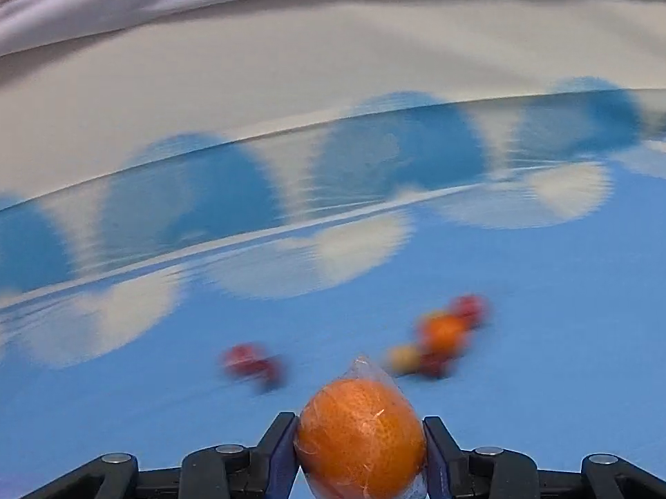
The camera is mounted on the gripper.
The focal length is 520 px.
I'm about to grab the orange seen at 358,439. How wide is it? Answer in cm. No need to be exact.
3 cm.
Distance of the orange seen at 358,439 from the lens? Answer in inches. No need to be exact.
5 in.
